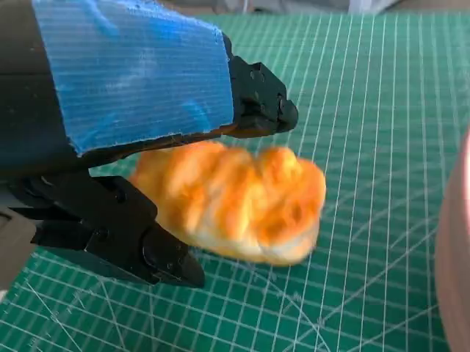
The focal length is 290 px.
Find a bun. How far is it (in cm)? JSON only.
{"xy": [232, 203], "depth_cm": 13.5}
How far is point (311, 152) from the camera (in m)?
0.193
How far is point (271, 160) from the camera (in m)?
0.144
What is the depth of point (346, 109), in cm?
20.8
